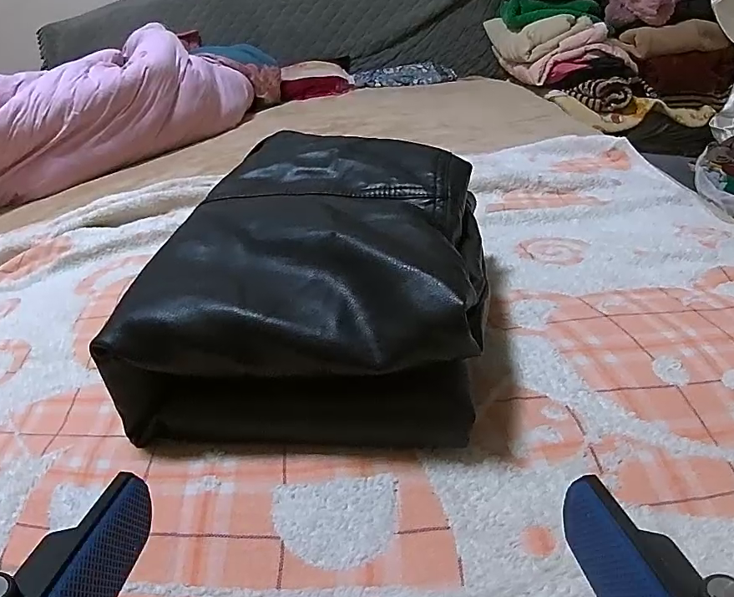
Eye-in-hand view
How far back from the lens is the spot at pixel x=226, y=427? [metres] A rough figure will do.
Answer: 0.26
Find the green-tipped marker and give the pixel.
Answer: not visible
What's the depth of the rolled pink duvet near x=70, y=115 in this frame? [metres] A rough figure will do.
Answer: 0.97
